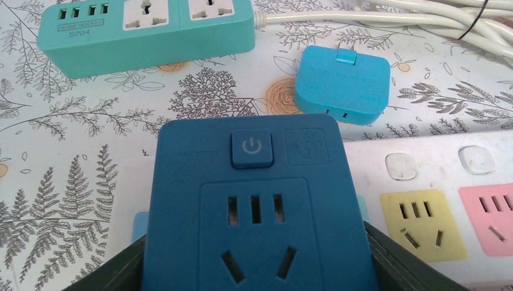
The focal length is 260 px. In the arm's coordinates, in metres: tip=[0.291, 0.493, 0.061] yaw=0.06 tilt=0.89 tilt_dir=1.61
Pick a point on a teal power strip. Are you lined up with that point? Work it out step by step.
Teal power strip: pixel (104, 36)
Going straight down, the gripper lands at: (262, 240)
Gap right in the image ≈ -0.114 m
Gap up in the image ≈ 0.140 m
Image right, in the arm's axes = (cos(yaw), sin(yaw)) = (cos(0.06), sin(0.06)) = (0.998, 0.060)
Image up, in the arm's axes = (-sin(yaw), cos(yaw)) = (-0.060, 0.998)
Move = gap right × image right + gap up × image up = -0.114 × (0.998, 0.060) + 0.140 × (-0.060, 0.998) = (-0.122, 0.133) m
Target = tip + move = (0.291, 0.493) + (-0.122, 0.133) = (0.169, 0.626) m
Distance to move = √((-0.122)² + 0.133²) = 0.180 m
Lined up (within 0.02 m)? 0.180 ≥ 0.02, so no
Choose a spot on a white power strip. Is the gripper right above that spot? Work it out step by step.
White power strip: pixel (430, 163)
Going straight down, the gripper lands at: (262, 240)
Gap right in the image ≈ 0.093 m
Gap up in the image ≈ 0.044 m
Image right, in the arm's axes = (cos(yaw), sin(yaw)) = (cos(0.06), sin(0.06)) = (0.998, 0.060)
Image up, in the arm's axes = (-sin(yaw), cos(yaw)) = (-0.060, 0.998)
Move = gap right × image right + gap up × image up = 0.093 × (0.998, 0.060) + 0.044 × (-0.060, 0.998) = (0.090, 0.049) m
Target = tip + move = (0.291, 0.493) + (0.090, 0.049) = (0.381, 0.542) m
Distance to move = √(0.090² + 0.049²) = 0.102 m
Lined up (within 0.02 m)? 0.102 ≥ 0.02, so no
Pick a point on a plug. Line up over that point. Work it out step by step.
Plug: pixel (342, 80)
Going straight down, the gripper lands at: (262, 240)
Gap right in the image ≈ 0.057 m
Gap up in the image ≈ 0.112 m
Image right, in the arm's axes = (cos(yaw), sin(yaw)) = (cos(0.06), sin(0.06)) = (0.998, 0.060)
Image up, in the arm's axes = (-sin(yaw), cos(yaw)) = (-0.060, 0.998)
Move = gap right × image right + gap up × image up = 0.057 × (0.998, 0.060) + 0.112 × (-0.060, 0.998) = (0.050, 0.115) m
Target = tip + move = (0.291, 0.493) + (0.050, 0.115) = (0.341, 0.608) m
Distance to move = √(0.050² + 0.115²) = 0.125 m
Already lined up (within 0.02 m)? 0.125 ≥ 0.02, so no
